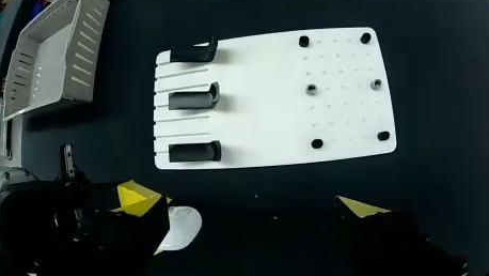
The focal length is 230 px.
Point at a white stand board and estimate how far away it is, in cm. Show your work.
Position in the image: (266, 121)
Edge pixels: (266, 34), (277, 164)
Span in the image = √((277 − 266)² + (164 − 34)²) = 130 px
Actual span ≈ 15.7 cm
Distance from the camera = focal length × actual span ÷ span in the image = 230 × 15.7 ÷ 130 = 27.8 cm
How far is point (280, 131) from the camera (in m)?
0.250
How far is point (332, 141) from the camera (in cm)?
23.9
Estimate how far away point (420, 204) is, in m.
0.213
